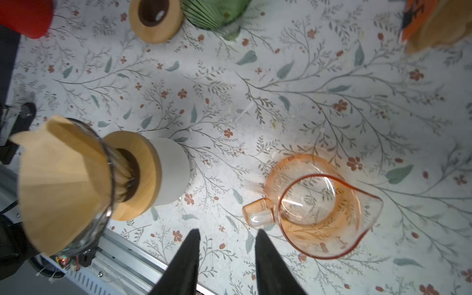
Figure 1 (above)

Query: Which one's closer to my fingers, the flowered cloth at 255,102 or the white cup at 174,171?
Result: The white cup.
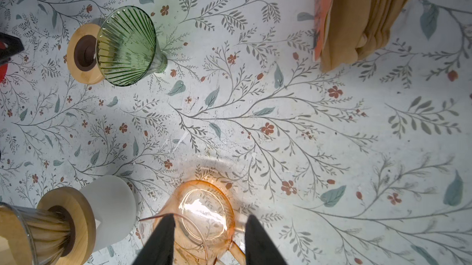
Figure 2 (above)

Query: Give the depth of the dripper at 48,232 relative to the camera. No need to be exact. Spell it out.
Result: Two hundred five millimetres.
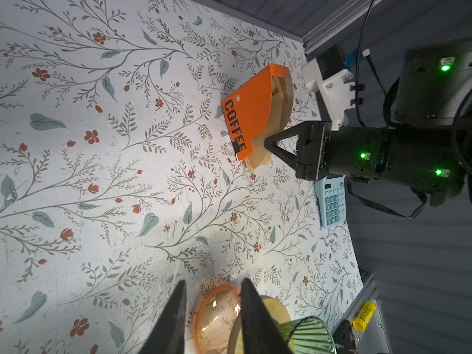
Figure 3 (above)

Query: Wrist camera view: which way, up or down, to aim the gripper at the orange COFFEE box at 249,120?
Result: Up.
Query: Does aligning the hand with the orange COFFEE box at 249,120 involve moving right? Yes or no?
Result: Yes.
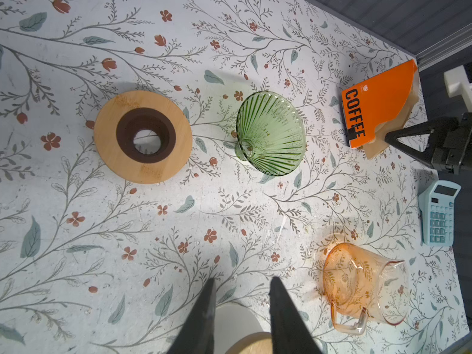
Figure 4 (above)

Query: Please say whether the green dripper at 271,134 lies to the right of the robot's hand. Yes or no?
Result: Yes.
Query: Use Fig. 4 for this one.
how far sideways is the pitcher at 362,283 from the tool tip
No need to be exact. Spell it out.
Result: Right one hundred eighty-two millimetres.
